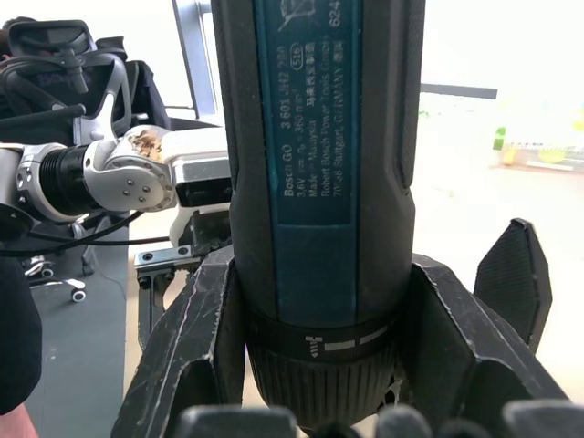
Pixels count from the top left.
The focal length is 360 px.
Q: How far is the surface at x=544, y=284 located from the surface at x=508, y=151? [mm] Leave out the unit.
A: 456
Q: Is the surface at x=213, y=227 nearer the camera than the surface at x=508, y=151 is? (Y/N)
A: Y
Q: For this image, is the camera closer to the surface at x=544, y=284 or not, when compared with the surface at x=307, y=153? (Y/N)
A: N
